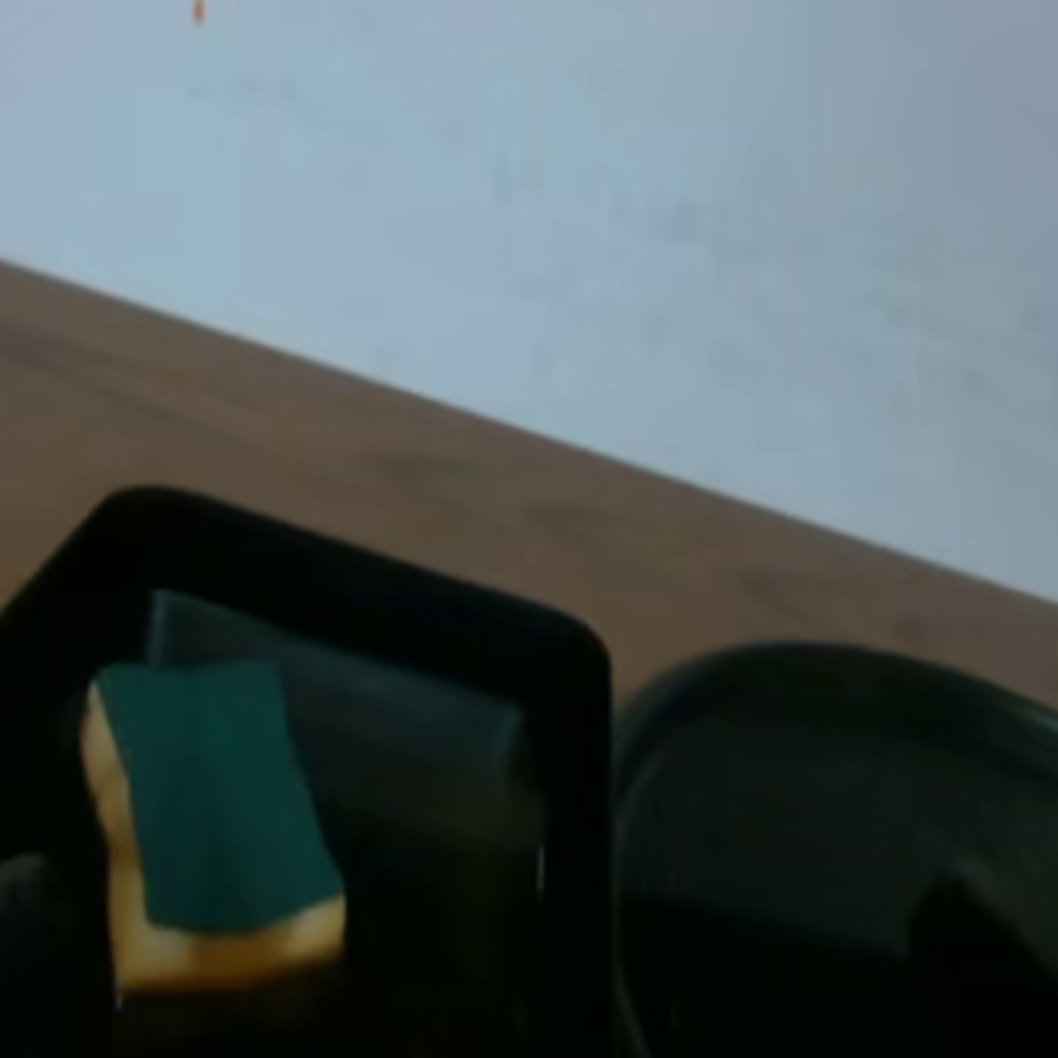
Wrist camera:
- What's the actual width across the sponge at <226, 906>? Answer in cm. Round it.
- It measures about 5 cm.
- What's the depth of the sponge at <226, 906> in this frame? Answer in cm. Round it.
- Depth: 24 cm.
